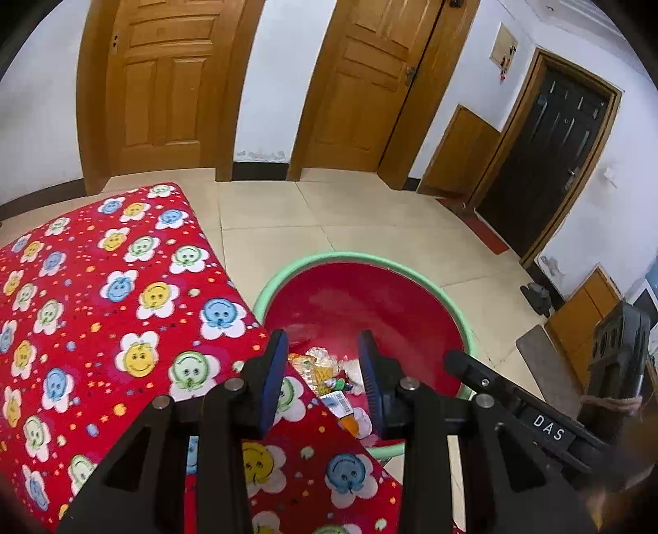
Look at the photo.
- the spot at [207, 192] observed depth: 125.5 cm
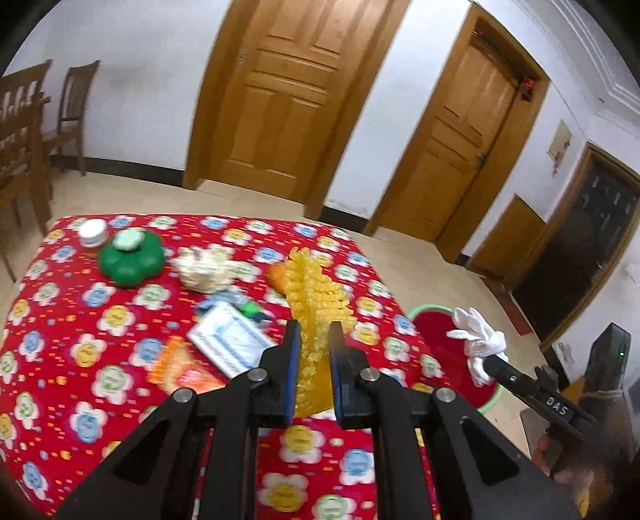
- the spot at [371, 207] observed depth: 167.0 cm
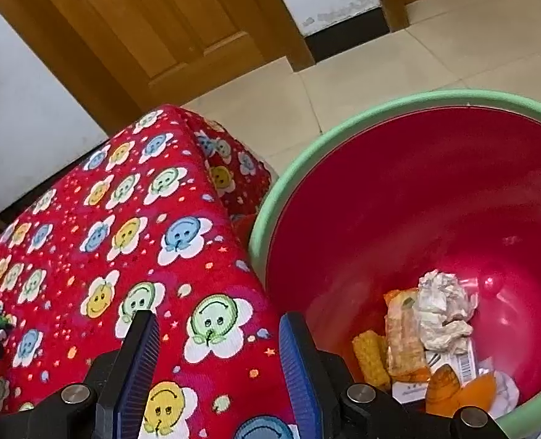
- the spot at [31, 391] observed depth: 20.9 cm
